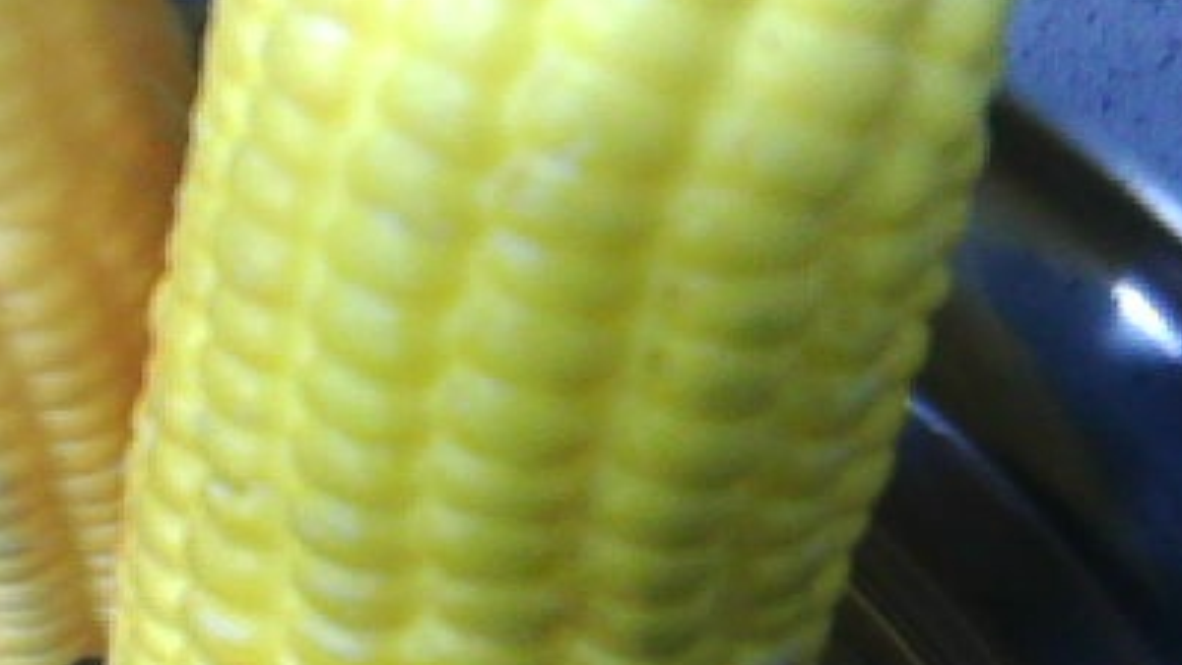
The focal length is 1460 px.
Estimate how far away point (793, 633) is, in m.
0.088
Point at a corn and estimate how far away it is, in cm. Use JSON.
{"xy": [604, 63], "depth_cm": 6.9}
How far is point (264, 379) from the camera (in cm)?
8.0
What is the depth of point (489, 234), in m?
0.072
